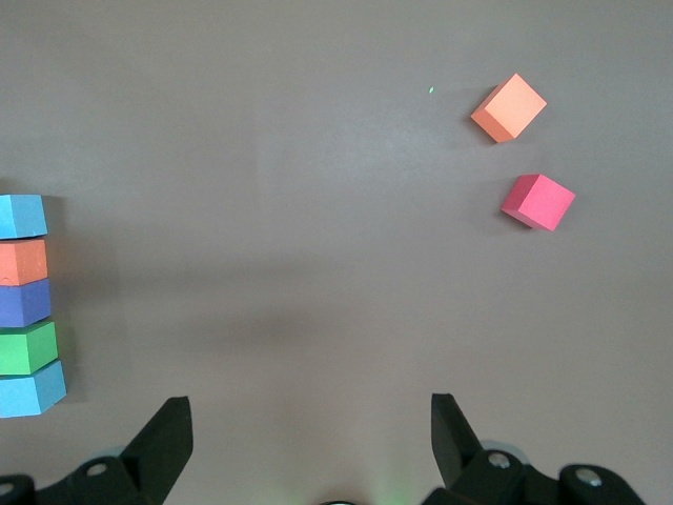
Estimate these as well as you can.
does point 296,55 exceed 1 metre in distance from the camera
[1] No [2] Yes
[1] No
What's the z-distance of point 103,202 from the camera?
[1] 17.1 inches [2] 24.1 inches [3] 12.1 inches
[2] 24.1 inches
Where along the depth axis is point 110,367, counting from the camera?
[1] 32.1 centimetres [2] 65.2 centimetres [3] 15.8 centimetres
[2] 65.2 centimetres
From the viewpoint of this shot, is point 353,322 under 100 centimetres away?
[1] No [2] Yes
[2] Yes
